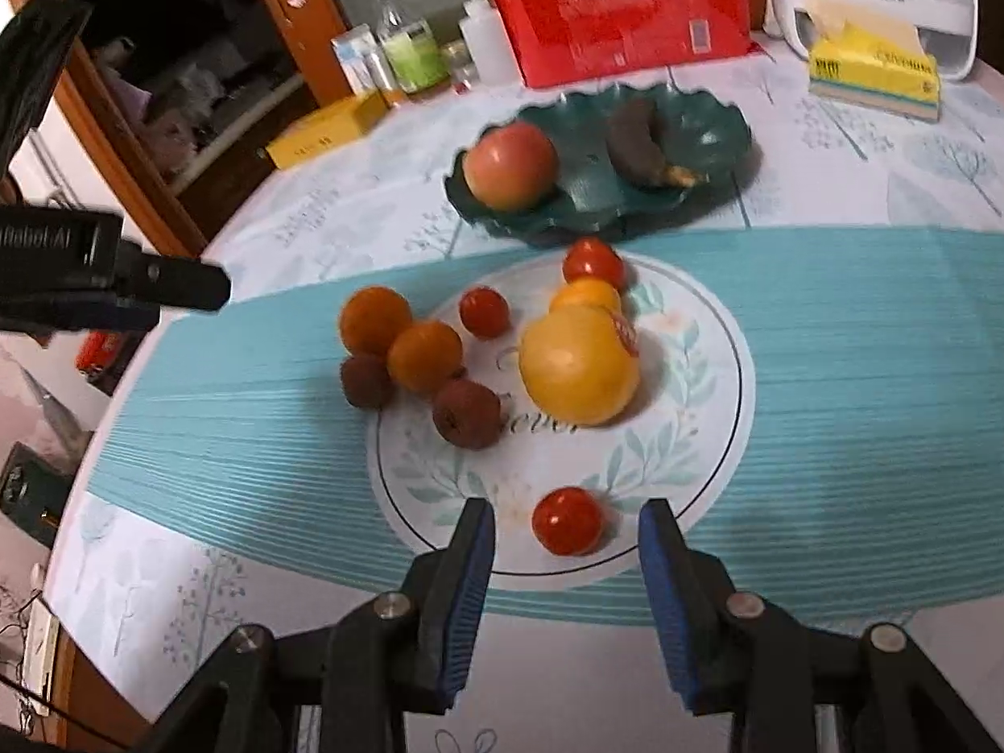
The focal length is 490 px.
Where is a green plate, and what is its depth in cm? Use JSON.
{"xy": [704, 132], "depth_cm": 34.6}
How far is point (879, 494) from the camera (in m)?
0.171
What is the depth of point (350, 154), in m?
0.567
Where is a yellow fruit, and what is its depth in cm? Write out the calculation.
Position in the image: (579, 357)
Edges: (579, 304), (579, 424)
Size in the image = 424 - 304 = 120 px
True size: about 5.0 cm
Distance from the camera = focal length * true size / size in the image = 490 * 5.0 / 120 = 20.4 cm
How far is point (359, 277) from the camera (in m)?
0.359
